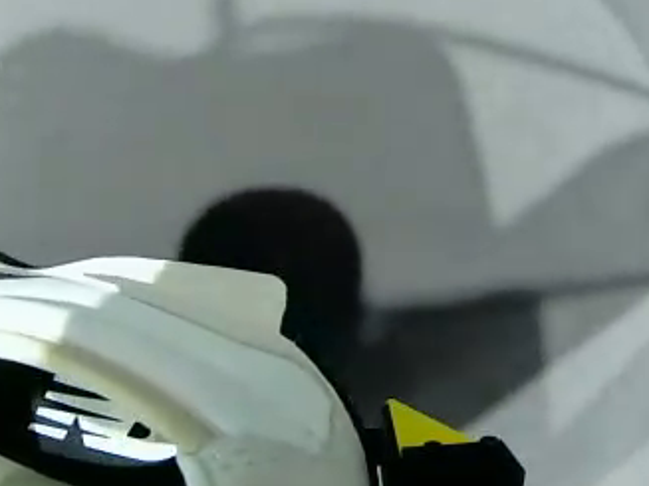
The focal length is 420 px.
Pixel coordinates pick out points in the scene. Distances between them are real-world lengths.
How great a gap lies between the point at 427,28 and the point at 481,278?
117 millimetres

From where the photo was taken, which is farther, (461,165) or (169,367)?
(461,165)

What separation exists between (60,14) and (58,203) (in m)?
0.082

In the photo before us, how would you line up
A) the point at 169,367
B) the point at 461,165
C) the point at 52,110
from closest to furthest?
the point at 169,367 < the point at 52,110 < the point at 461,165

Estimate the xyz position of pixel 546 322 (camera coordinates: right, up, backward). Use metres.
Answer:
(0.113, -0.041, -0.192)

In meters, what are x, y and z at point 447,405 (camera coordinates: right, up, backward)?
(0.057, -0.078, -0.184)

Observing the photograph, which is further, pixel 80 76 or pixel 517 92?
pixel 517 92

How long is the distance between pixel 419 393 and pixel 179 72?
172mm

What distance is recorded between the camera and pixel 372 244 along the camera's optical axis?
0.170m

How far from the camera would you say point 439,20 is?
16.8 cm

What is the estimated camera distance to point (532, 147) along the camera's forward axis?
7.17 inches

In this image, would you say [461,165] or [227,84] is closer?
[227,84]

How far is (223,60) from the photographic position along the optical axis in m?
0.152

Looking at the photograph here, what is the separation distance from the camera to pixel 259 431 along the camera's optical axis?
84 millimetres

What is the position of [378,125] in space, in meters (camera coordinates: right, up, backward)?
(0.021, 0.048, -0.166)

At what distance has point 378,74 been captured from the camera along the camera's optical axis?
6.48 inches

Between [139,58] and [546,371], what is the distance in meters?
0.245

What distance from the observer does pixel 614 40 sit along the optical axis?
19.0 centimetres

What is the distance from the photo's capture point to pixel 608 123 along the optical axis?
7.57 inches

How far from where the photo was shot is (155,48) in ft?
0.479

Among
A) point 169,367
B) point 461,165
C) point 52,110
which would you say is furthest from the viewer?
point 461,165

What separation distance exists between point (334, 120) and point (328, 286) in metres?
0.067

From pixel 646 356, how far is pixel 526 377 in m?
0.114
